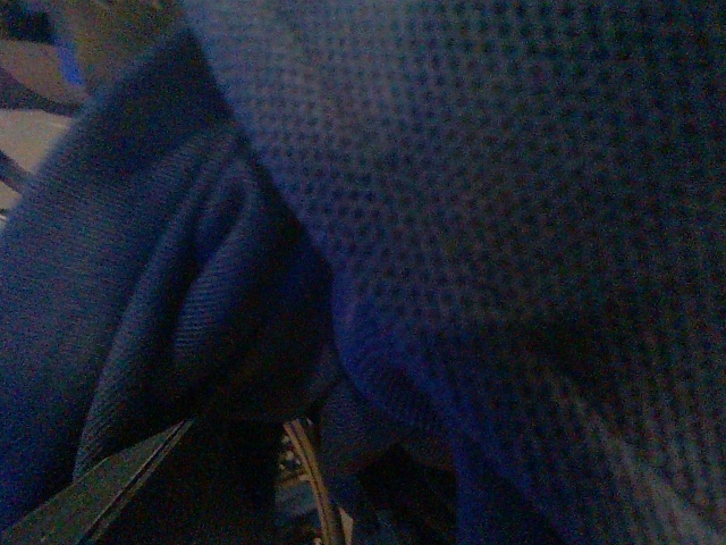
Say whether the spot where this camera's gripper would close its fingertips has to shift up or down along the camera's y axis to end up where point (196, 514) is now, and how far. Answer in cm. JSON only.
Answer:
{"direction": "down", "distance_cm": 2.4}

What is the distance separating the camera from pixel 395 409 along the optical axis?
75mm

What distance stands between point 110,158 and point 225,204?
0.074 ft

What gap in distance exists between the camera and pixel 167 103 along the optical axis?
0.253 ft

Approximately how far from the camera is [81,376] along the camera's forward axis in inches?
3.24

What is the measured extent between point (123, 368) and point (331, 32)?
65 mm

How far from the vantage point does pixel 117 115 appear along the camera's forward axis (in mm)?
76

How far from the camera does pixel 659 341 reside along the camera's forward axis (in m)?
0.060

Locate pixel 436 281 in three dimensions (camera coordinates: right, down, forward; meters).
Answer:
(0.010, 0.000, 0.060)

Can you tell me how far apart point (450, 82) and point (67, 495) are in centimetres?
8.3

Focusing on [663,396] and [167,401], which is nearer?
[663,396]

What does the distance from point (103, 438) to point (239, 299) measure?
3.6 centimetres

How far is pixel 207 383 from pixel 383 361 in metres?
0.040

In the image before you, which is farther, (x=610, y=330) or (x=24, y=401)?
(x=24, y=401)

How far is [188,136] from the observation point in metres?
0.080

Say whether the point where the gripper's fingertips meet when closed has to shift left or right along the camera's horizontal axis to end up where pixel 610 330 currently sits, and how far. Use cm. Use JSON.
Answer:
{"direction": "right", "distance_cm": 2.5}

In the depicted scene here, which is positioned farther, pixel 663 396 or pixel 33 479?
pixel 33 479

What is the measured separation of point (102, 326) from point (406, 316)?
0.188ft

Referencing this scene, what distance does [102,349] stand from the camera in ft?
0.270

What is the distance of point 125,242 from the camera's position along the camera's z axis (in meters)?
0.080

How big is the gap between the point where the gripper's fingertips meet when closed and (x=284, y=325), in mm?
31

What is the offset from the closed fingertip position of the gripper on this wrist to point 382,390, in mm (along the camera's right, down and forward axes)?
(-5, -4, -27)

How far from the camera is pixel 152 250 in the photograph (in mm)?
80

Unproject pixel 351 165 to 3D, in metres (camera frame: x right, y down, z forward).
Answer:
(-0.002, -0.015, 0.061)

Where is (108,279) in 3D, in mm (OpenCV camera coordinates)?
(-46, 0, 81)
